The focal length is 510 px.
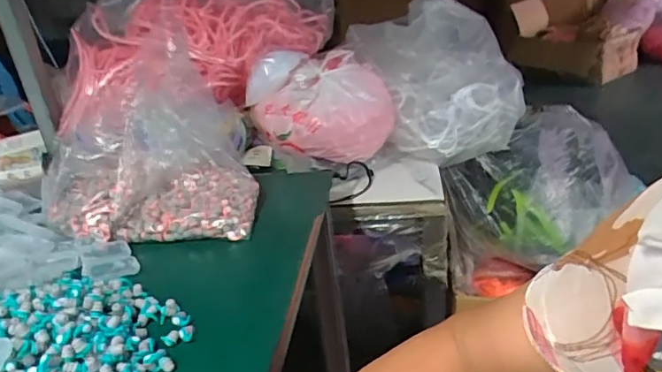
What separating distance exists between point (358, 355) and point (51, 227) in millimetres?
816

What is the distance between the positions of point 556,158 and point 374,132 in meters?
0.330

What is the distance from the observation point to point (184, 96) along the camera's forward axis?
0.728 metres

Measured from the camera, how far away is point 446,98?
3.148ft

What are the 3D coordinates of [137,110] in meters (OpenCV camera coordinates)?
(-0.262, -0.103, 0.693)

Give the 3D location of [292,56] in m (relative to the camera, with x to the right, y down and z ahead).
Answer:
(-0.071, -0.239, 0.948)

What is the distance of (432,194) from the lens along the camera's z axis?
2.898 ft

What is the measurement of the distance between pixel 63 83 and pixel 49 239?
33.3 cm

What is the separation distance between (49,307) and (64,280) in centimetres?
11.5

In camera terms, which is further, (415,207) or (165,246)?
(415,207)

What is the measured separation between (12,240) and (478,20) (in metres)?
0.871

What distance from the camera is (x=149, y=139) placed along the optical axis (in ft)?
2.305

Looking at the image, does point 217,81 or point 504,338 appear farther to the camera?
point 217,81

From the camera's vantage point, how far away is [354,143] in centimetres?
89.9

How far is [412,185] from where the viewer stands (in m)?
0.914

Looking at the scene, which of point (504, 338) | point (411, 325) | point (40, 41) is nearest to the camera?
point (504, 338)

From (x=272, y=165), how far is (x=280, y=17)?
1.008 ft

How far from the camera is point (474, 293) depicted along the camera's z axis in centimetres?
98.0

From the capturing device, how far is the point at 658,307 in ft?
0.763

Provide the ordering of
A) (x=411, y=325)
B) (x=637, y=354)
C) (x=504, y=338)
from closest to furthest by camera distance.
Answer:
(x=637, y=354) < (x=504, y=338) < (x=411, y=325)

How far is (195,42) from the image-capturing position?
2.997 feet

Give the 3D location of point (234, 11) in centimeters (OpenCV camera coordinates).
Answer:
(-17.4, -31.6, 92.9)

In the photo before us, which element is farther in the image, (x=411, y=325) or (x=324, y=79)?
(x=411, y=325)
